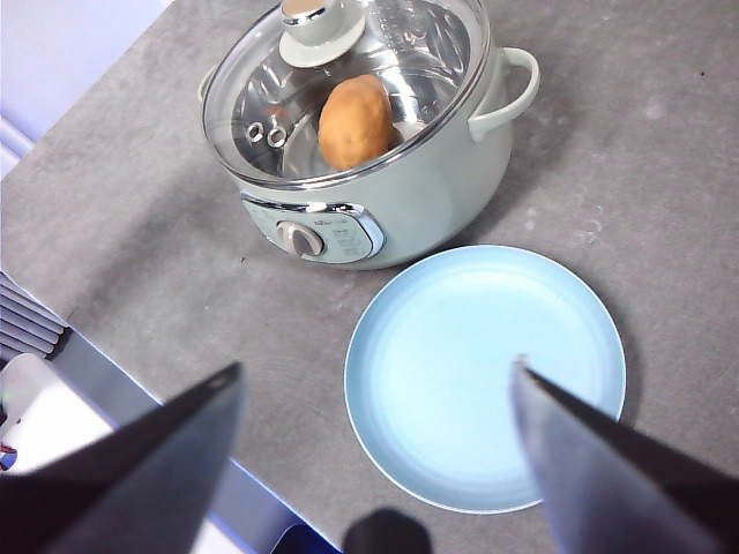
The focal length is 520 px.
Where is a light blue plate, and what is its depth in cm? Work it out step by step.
Location: (485, 376)
Edges: (385, 475), (574, 274)
Size in pixels = √((574 - 385)² + (475 - 274)²) = 276 px
True size ≈ 20.1 cm
Distance from the camera = focal length · true size / size in pixels = 520 · 20.1 / 276 = 37.9 cm
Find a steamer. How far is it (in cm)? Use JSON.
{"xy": [393, 185], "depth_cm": 36.7}
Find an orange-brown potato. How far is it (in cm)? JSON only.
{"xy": [356, 122], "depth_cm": 43.0}
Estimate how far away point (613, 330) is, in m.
0.360
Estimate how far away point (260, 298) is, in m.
0.503
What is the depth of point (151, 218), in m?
0.610
